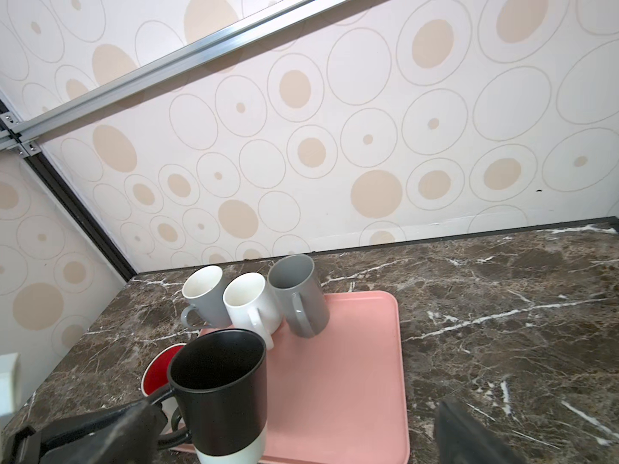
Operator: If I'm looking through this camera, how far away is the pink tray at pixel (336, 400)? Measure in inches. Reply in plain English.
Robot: Roughly 15.8 inches.
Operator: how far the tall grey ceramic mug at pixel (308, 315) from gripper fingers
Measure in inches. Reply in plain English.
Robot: It's 14.7 inches.
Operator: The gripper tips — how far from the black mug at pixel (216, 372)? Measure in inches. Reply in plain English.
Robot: 8.9 inches away.
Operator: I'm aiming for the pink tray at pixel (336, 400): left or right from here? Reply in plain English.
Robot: Going by the photo, right.
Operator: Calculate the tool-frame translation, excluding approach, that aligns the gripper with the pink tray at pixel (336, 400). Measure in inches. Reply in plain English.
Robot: The gripper should go 2.4 inches to the right and 10.4 inches down.
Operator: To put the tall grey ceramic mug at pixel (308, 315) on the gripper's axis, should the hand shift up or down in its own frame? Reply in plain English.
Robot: The gripper should go down.
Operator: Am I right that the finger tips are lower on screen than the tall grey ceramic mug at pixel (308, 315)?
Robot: Yes.
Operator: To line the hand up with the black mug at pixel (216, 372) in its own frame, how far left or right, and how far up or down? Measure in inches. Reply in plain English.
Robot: The sideways and vertical offset from the gripper's axis to the black mug at pixel (216, 372) is 3.1 inches to the left and 5.9 inches down.
